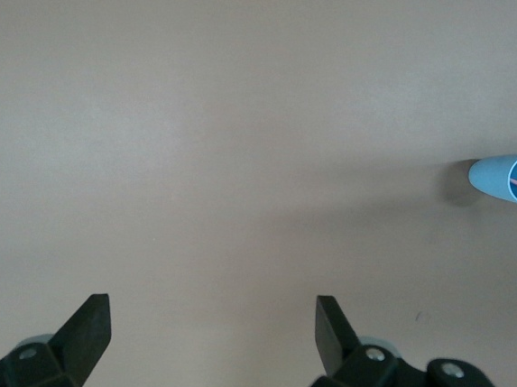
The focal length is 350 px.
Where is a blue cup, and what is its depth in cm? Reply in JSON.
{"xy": [495, 175], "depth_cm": 53.8}
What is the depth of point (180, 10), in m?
0.575
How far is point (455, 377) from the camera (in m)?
0.094
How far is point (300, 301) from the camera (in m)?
0.622
